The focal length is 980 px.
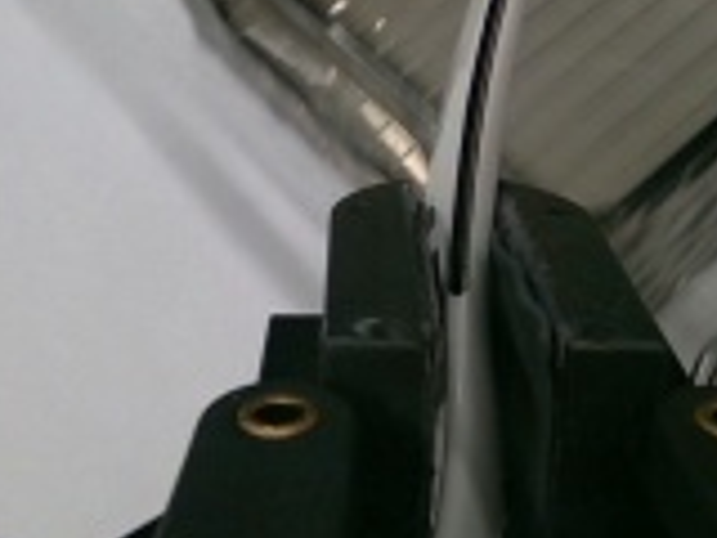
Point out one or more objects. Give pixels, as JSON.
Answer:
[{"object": "white spoon", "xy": [495, 73]}]

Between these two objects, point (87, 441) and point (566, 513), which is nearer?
point (566, 513)

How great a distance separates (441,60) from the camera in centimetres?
25.9

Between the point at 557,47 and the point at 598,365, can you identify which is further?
the point at 557,47

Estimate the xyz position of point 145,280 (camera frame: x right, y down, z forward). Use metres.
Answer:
(-0.053, 0.003, 0.245)

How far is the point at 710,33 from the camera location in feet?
0.82

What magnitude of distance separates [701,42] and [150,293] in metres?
0.15

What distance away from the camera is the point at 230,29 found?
9.30 inches

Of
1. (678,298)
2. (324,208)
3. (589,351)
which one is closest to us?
(589,351)

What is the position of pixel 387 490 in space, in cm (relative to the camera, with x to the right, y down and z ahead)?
(0.2, 1.6, 7.2)

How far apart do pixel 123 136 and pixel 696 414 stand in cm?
22.1

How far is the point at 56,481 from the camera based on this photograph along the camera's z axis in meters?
0.23

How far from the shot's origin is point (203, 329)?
0.24 meters

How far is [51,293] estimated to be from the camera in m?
0.25

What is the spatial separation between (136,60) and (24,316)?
0.264ft

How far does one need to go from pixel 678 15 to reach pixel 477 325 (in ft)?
0.64

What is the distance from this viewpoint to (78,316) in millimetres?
244

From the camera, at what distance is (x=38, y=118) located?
27.3 cm
